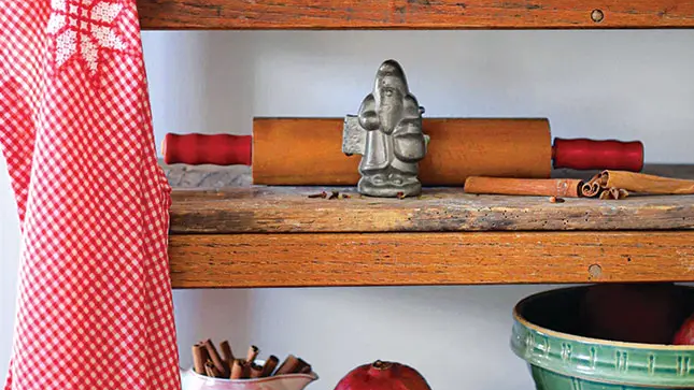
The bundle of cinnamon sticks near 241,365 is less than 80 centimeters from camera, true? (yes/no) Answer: no
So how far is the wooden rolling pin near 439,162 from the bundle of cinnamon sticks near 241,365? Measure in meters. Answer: Around 0.271 meters.
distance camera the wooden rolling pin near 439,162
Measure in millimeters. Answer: 1795 millimeters or so.
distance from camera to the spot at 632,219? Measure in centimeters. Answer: The camera is 170.8 centimeters from the spot at 632,219.
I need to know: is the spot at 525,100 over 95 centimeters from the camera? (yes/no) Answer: yes
